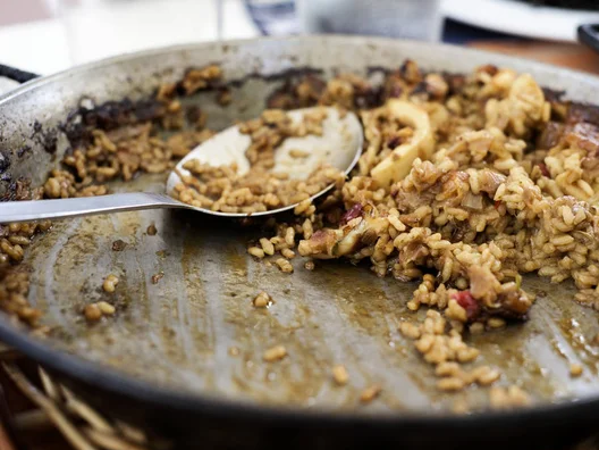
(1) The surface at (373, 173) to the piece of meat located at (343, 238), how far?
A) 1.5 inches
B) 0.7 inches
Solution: A) 1.5 inches
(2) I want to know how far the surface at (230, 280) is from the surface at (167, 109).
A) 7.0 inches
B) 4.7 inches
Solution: B) 4.7 inches
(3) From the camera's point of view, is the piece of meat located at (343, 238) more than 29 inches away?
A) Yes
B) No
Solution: B) No
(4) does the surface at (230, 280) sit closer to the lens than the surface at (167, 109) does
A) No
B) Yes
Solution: B) Yes
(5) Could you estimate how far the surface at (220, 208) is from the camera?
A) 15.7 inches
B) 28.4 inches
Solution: A) 15.7 inches
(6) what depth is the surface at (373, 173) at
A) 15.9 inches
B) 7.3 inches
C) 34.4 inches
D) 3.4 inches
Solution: A) 15.9 inches
